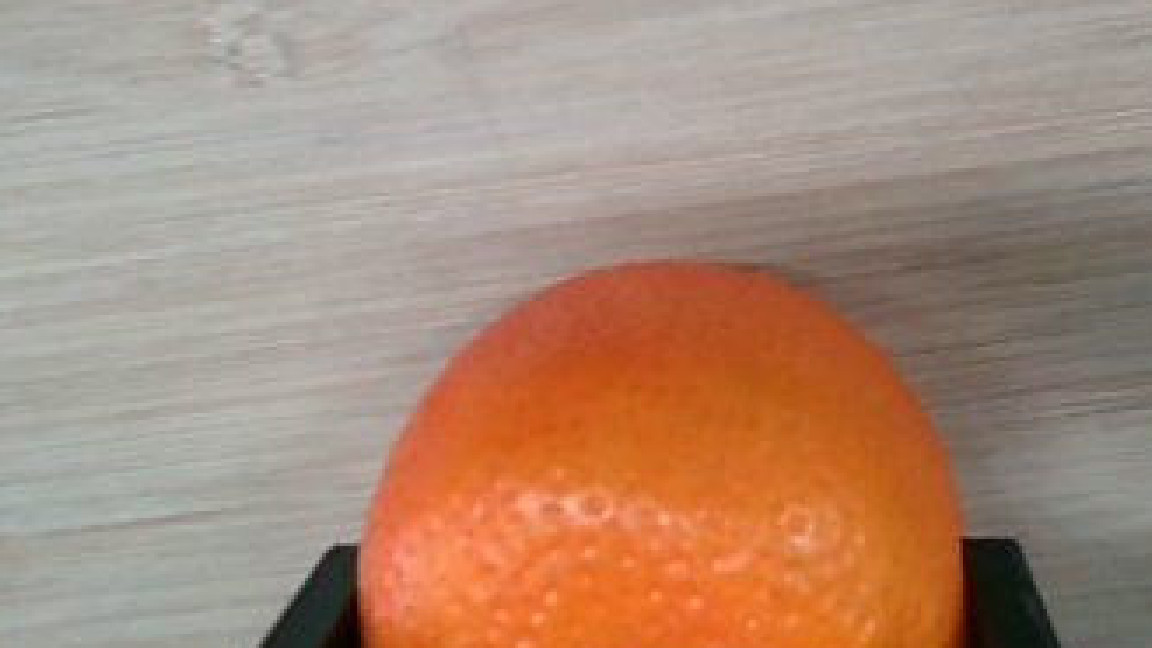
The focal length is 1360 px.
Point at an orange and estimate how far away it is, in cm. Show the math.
Location: (663, 555)
Edge pixels: (363, 622), (961, 592)
Size in pixels = √((961 - 363)² + (622 - 592)²) = 599 px
True size ≈ 5.8 cm
Depth = focal length · true size / size in pixels = 1360 · 5.8 / 599 = 13.2 cm
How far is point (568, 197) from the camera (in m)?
0.18
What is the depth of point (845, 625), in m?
0.12
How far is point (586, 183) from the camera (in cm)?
17.5
